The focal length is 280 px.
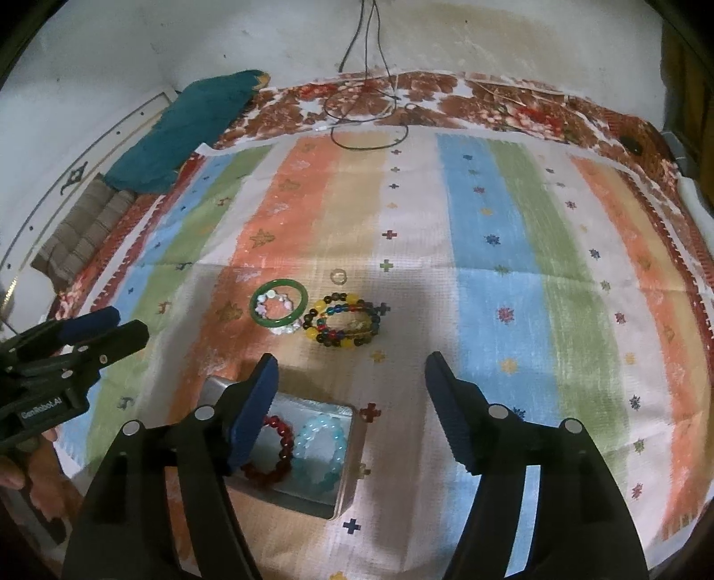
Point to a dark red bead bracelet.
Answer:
[279,437]

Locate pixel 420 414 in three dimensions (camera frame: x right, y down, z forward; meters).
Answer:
(0.060, 0.114, 0.233)

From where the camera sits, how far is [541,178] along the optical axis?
0.410 metres

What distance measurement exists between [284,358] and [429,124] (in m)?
0.606

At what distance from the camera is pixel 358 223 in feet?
1.267

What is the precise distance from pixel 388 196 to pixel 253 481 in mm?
422

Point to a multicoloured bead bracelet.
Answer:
[346, 324]

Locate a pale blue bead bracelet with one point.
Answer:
(321,455)

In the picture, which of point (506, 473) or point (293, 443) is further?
point (293, 443)

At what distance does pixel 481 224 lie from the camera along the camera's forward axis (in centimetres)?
35.5

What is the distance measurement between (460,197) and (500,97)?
533 millimetres

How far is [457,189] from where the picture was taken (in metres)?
0.404

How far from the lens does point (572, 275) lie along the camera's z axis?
287 millimetres

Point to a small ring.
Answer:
(339, 277)

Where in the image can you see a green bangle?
[279, 304]

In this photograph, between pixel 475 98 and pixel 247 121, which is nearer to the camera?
pixel 475 98

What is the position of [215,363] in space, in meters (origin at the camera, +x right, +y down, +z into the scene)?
(-0.165, 0.084, 0.284)

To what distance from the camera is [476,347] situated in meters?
0.261

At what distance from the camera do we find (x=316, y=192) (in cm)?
44.4

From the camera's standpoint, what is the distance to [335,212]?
0.406 meters

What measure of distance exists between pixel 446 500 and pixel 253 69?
1260 mm

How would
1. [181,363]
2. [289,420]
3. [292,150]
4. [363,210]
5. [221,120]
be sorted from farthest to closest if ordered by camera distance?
1. [221,120]
2. [292,150]
3. [363,210]
4. [181,363]
5. [289,420]

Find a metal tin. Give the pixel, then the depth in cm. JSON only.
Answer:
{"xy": [351, 452], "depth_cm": 17.9}
